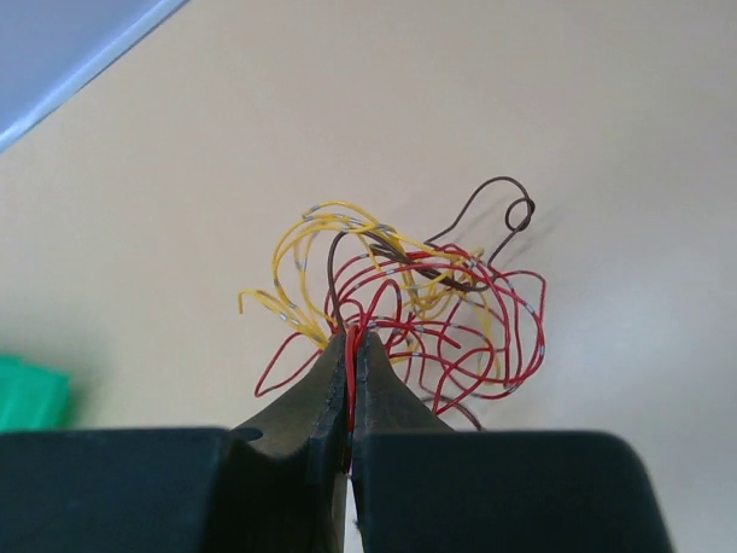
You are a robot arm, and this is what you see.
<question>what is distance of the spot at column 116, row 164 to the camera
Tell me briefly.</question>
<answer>In this image, the depth of the spot at column 116, row 164 is roughly 41.7 cm.</answer>
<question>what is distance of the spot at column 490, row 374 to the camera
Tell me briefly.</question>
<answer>In this image, the depth of the spot at column 490, row 374 is roughly 25.0 cm.</answer>
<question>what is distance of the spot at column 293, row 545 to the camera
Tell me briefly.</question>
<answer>In this image, the depth of the spot at column 293, row 545 is roughly 5.5 cm.</answer>
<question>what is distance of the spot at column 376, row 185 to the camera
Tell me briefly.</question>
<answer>In this image, the depth of the spot at column 376, row 185 is roughly 31.7 cm.</answer>
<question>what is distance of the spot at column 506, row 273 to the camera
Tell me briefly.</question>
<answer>In this image, the depth of the spot at column 506, row 273 is roughly 26.6 cm.</answer>
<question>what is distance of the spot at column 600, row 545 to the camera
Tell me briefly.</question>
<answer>In this image, the depth of the spot at column 600, row 545 is roughly 2.9 cm.</answer>
